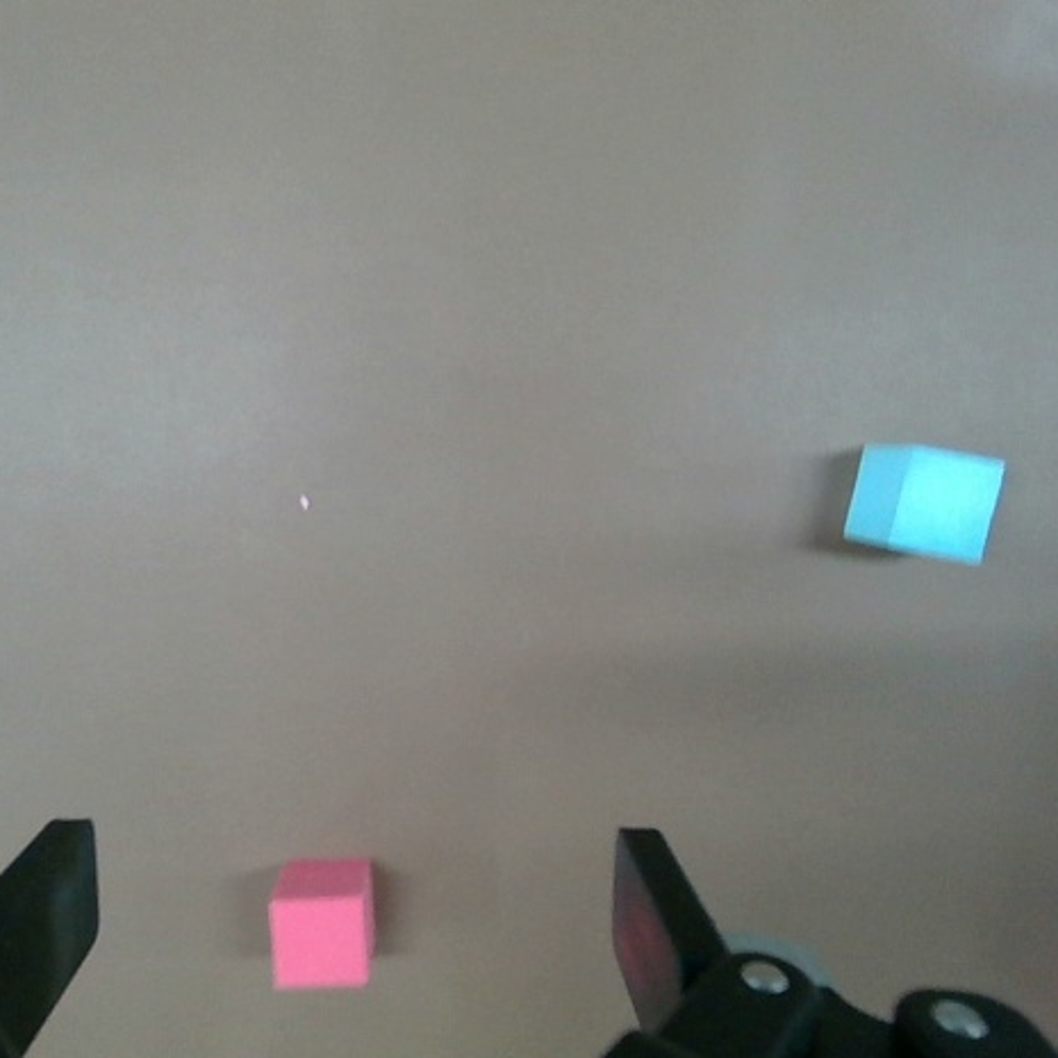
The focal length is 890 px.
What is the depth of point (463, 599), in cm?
60.5
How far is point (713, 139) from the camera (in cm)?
57.5
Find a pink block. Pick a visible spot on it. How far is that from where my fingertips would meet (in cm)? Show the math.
Where the fingertips would meet: pixel (356, 873), depth: about 16.4 cm
Pink block: pixel (321, 906), depth: about 56.6 cm
Forward = object depth - fingertip depth = 56.6 - 16.4 = 40.2 cm
Right of the fingertips: about -4.8 cm
Down from the fingertips: about 17.4 cm
Distance = sqrt(forward^2 + right^2 + down^2) = sqrt(40.2^2 + (-4.8)^2 + 17.4^2) = 44.1 cm
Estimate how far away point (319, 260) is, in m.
0.585
